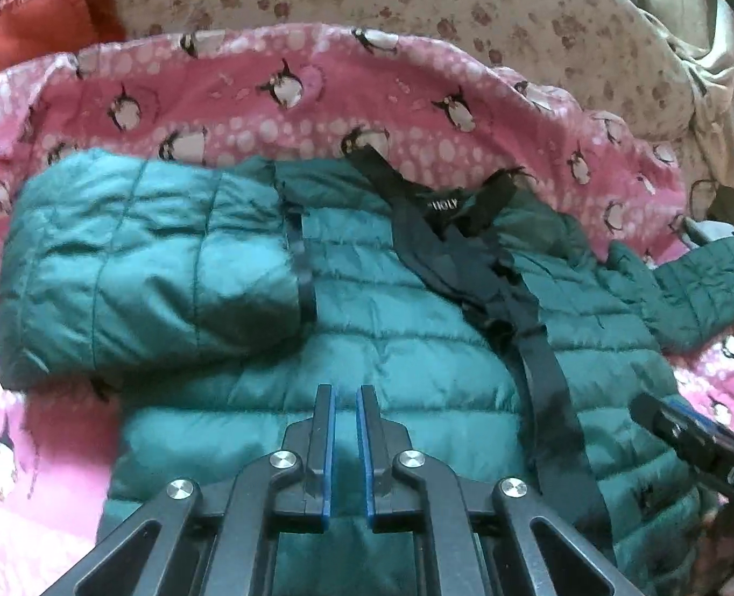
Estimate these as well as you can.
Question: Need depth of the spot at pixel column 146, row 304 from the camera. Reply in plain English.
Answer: About 125mm from the camera.

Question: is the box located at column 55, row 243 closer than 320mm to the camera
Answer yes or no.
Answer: I can't spot any box.

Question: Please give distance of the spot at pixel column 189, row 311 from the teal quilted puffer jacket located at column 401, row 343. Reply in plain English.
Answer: It comes to 110mm.

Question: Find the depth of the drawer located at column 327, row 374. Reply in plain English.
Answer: I can't tell, because I don't see any drawer.

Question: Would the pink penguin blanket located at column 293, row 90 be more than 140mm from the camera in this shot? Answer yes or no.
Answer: Yes

